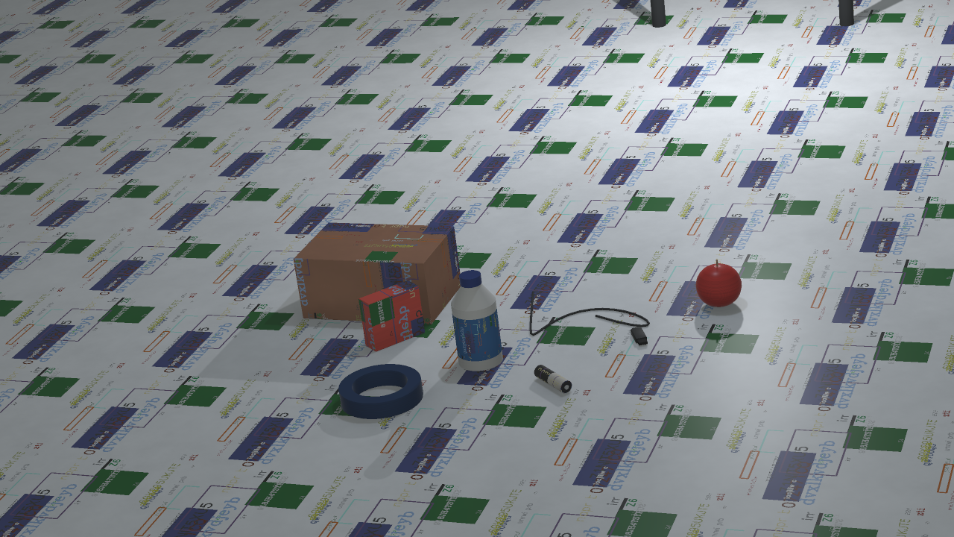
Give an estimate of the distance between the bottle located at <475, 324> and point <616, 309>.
0.25 m

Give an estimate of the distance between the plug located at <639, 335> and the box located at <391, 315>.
0.35 m

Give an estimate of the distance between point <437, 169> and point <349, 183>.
0.16 m

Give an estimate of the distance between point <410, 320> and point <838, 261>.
0.64 m

